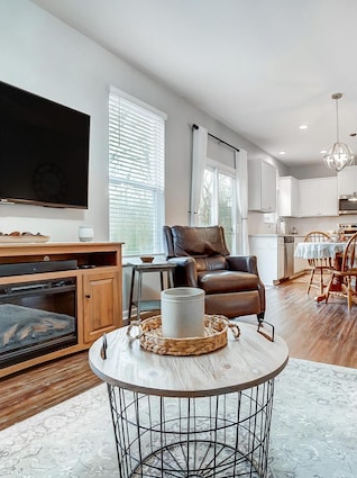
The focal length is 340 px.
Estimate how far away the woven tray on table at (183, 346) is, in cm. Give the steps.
Edge pixels: (127, 335), (240, 334)
True size ≈ 36.6 cm
Size in pixels = sqrt((240 - 127)^2 + (335 - 334)^2) = 113 px
Depth = focal length * true size / size in pixels = 340 * 36.6 / 113 = 110.1 cm
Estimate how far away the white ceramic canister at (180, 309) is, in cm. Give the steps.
Edge pixels: (182, 287), (182, 338)
True size ≈ 17.5 cm
Size in pixels = 338 - 287 = 51 px
Depth = focal length * true size / size in pixels = 340 * 17.5 / 51 = 116.7 cm
